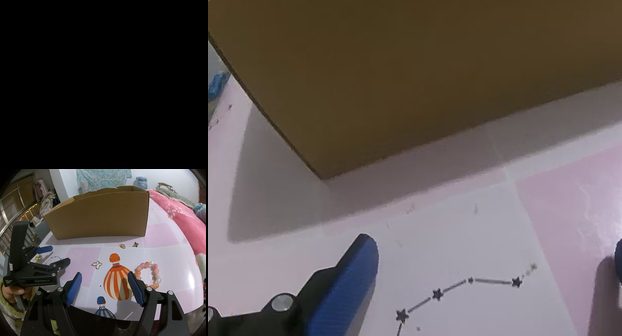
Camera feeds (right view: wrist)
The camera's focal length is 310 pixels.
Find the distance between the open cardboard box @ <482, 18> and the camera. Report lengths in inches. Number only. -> 4.1
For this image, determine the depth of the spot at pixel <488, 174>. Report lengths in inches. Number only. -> 5.6
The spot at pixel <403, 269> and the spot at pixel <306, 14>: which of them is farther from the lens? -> spot at pixel <403, 269>
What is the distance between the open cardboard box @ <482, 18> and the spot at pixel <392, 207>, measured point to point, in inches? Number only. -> 3.6
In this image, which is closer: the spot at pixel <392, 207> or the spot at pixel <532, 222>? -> spot at pixel <532, 222>
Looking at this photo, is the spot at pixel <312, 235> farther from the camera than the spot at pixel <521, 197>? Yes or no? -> Yes.
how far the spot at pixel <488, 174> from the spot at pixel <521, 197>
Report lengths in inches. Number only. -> 0.8
